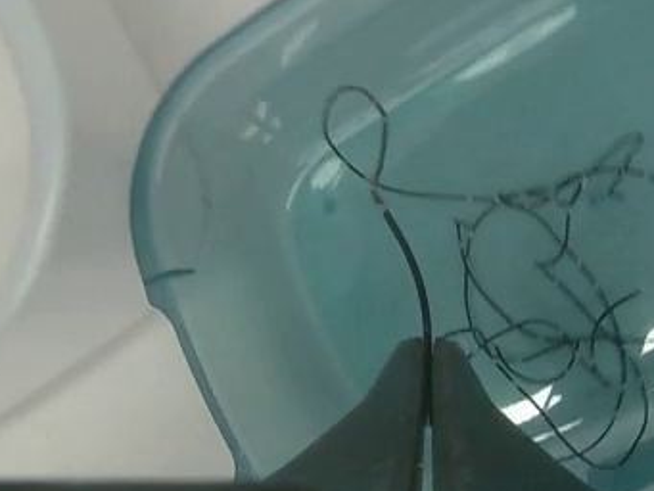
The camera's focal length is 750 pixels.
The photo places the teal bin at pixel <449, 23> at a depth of 36 cm.
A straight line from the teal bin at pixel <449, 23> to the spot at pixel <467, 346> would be 16 cm long.
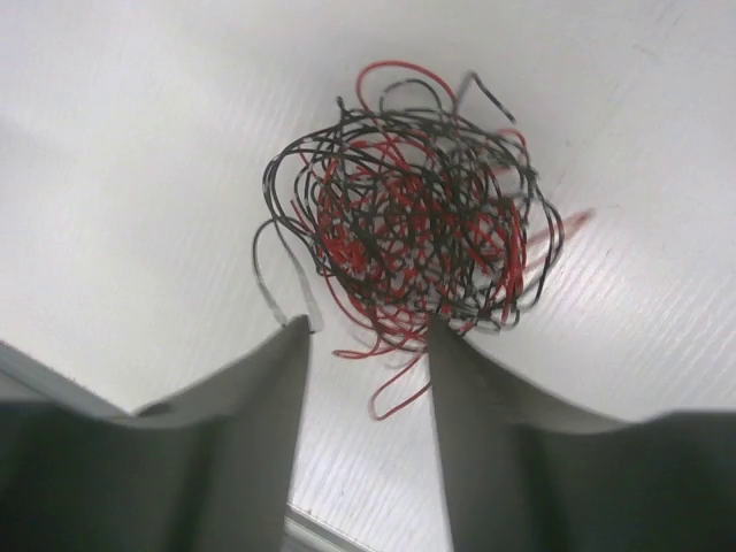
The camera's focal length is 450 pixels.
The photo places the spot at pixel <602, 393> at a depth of 21 cm.
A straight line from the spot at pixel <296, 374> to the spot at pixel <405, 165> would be 12 cm long.
